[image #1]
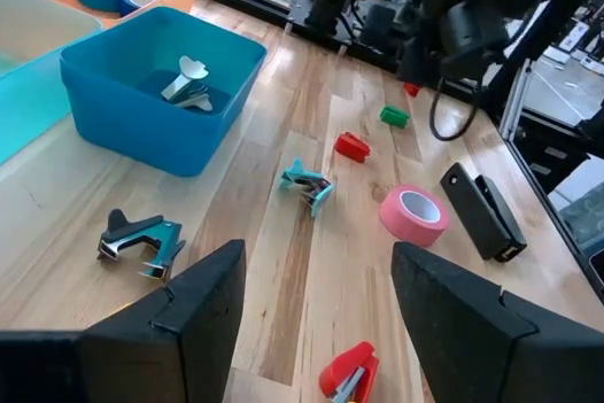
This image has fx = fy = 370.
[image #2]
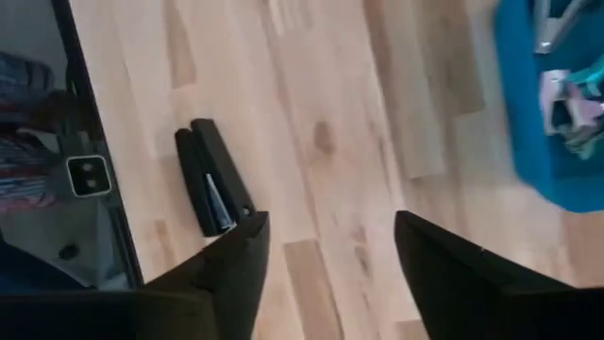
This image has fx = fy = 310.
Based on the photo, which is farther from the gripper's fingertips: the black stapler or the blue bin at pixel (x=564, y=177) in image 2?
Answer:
the blue bin
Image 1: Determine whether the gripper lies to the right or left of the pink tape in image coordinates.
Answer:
left
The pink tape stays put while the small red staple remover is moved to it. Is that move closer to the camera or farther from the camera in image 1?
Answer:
farther
